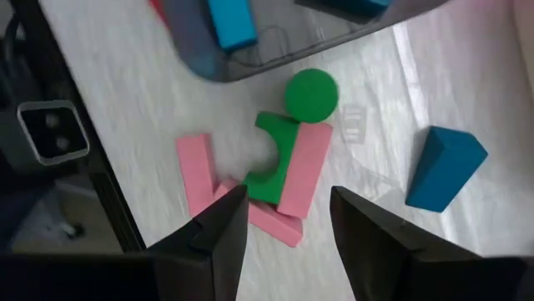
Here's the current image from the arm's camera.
Query: If the image were spun a whole turn in its own plane, would the green ball lie to the left or right of the blue block at (444, 165)?
a) left b) right
Result: a) left
Query: For a person standing opposite the camera and facing it, which side of the blue block at (444, 165) is the green arch on from their point of view, left or right?
a) left b) right
Result: b) right
